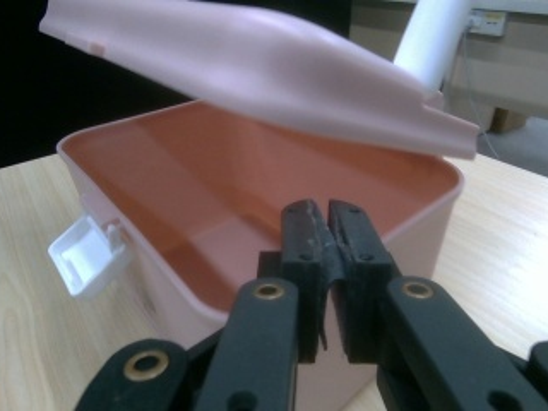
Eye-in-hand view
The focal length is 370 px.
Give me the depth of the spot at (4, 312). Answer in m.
0.295
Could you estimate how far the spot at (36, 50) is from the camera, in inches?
33.0
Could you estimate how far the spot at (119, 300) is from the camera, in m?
0.298
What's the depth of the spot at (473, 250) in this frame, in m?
0.328
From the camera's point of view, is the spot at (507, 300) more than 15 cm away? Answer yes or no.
yes
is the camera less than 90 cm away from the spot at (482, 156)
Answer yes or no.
yes
